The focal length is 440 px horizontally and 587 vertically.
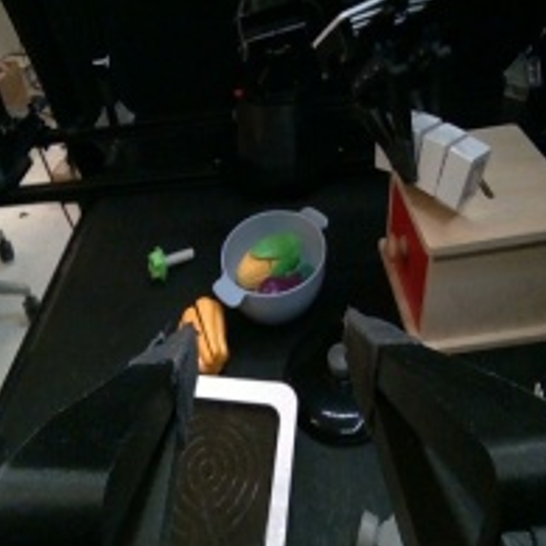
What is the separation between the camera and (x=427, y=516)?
10.7 centimetres

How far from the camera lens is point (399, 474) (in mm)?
114

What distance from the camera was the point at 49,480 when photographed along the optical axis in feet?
0.230

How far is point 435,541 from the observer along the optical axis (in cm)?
10.4

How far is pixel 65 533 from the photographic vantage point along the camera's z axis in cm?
6.7

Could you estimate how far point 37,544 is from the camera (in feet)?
0.221

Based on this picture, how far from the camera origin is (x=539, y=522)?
7.3 cm

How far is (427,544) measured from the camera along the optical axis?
103 mm
